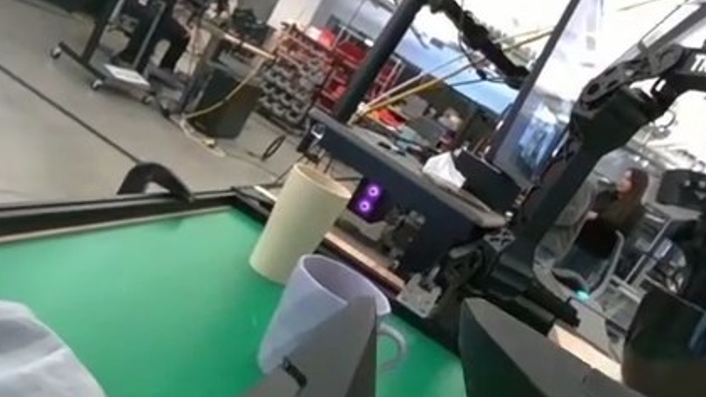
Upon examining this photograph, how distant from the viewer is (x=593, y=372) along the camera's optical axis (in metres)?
0.07

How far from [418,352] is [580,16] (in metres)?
0.72

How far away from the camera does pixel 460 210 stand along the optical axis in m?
1.01

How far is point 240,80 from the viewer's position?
4091mm

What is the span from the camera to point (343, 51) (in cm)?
466.1

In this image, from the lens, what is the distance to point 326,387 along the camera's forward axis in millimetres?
67

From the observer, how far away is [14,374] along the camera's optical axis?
290 mm

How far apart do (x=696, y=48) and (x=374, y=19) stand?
4.24 m

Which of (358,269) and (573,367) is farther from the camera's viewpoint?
(358,269)

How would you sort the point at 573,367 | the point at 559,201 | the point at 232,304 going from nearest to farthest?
the point at 573,367 < the point at 232,304 < the point at 559,201

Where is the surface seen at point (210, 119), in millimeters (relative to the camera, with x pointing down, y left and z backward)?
(-577, 1040, -4073)

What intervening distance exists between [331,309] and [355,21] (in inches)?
177.43

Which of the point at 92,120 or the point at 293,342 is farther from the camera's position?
the point at 92,120

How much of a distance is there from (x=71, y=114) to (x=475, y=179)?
9.132 feet

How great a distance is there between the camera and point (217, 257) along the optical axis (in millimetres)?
634

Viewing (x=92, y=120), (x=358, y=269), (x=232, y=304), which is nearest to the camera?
(x=232, y=304)

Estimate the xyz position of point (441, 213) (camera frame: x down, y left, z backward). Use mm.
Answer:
(29, -168, -1028)

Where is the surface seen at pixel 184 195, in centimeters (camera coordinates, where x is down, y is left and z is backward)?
(-0.4, 21.3, -70.3)

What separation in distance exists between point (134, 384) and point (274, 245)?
0.953ft

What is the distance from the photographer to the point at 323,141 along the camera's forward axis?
121.1 cm

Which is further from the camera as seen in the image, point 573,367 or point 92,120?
point 92,120

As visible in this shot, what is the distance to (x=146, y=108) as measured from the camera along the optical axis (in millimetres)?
4058

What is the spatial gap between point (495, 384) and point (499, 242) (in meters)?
0.68
